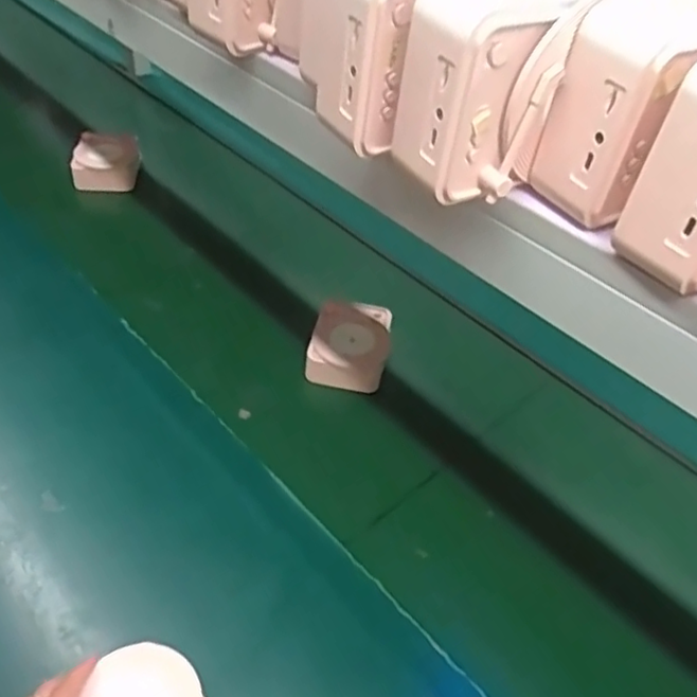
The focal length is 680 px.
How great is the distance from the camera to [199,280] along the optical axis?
1.010 meters

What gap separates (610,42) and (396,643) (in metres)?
0.533

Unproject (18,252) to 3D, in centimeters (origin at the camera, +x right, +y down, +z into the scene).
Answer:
(-55.2, -16.0, 113.0)

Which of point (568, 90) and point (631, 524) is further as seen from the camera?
point (631, 524)

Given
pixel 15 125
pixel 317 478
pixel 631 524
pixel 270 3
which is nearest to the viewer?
pixel 270 3

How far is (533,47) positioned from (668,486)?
2.458 feet

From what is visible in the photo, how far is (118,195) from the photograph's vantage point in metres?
1.175

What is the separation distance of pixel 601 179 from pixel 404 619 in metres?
0.472

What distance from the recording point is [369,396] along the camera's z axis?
0.874 m

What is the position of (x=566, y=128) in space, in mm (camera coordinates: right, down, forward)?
(105, -106, 327)

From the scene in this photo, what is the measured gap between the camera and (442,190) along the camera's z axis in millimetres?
340

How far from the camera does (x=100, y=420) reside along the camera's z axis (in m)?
0.823

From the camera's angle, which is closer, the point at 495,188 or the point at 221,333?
the point at 495,188

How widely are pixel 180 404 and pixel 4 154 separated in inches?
26.94

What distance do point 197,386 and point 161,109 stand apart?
0.883 metres

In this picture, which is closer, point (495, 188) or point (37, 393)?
point (495, 188)

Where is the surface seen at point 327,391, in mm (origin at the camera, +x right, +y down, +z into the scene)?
(-27, 55, 872)

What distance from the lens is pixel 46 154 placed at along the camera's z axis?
119.1 cm

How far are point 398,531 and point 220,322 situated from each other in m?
0.397

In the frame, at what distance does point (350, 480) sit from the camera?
793mm

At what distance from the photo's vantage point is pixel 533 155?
1.132 feet

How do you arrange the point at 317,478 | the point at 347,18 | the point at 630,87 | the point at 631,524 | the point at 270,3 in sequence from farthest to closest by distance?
the point at 631,524 > the point at 317,478 > the point at 270,3 > the point at 347,18 > the point at 630,87

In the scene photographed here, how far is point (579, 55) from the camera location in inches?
12.04
